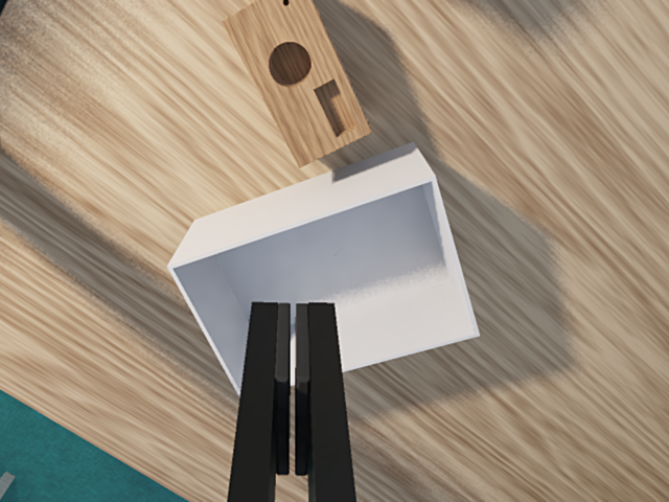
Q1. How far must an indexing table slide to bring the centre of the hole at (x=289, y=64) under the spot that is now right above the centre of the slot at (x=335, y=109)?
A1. About 4 cm

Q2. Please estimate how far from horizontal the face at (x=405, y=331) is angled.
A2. About 90°

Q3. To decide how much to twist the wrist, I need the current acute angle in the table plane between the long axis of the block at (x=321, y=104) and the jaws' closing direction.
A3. About 62°

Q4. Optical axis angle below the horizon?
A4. About 64°

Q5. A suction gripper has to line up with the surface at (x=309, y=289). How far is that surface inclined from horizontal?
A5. About 0°

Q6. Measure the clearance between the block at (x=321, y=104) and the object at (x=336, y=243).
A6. About 3 cm

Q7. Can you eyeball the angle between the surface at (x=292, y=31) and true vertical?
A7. About 90°

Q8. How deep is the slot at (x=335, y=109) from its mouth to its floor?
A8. About 1 cm

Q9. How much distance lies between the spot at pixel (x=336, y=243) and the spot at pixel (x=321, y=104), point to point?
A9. About 14 cm

